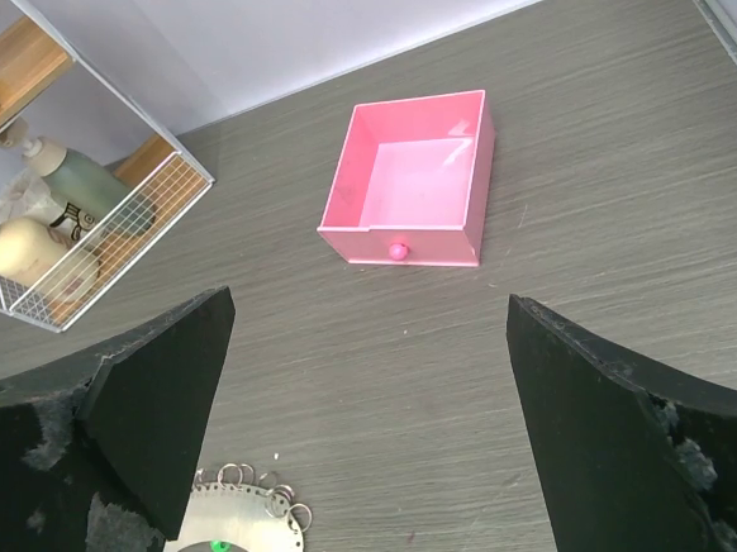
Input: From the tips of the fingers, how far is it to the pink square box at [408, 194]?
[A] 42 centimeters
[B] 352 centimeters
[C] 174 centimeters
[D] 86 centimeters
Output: A
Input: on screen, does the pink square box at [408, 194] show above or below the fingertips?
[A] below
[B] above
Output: B
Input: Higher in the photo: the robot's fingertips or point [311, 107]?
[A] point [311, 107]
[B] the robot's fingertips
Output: A
